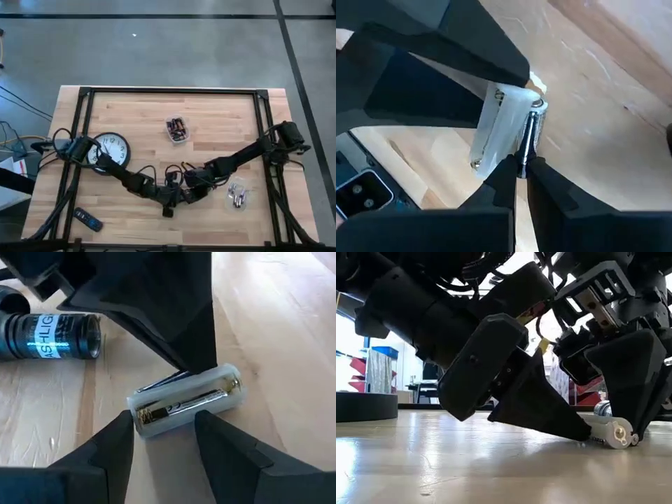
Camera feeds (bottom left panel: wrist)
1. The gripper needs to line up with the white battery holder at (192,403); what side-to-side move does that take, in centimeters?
Right: 1.3 centimeters
